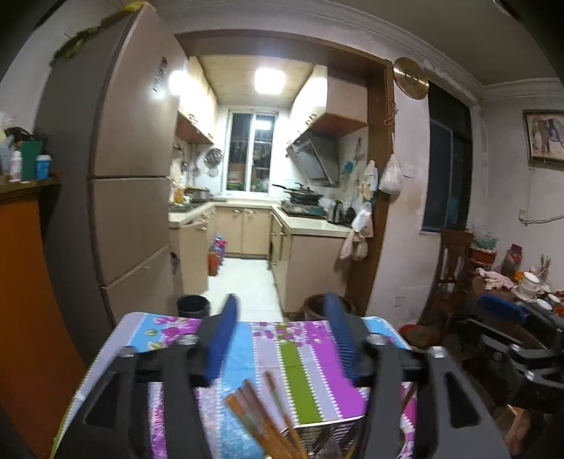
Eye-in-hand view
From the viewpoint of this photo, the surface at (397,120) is 44.9in away.
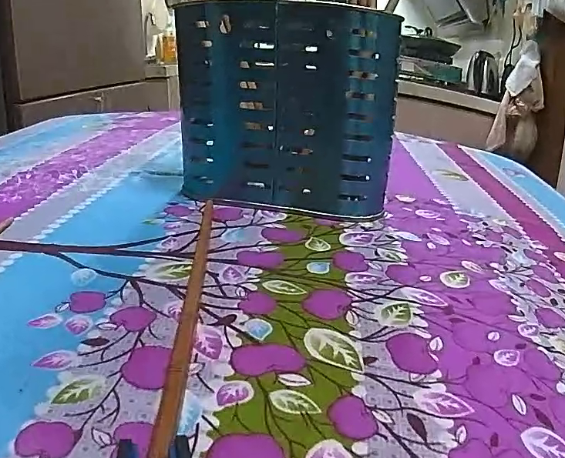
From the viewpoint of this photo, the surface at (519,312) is 9.0in away.
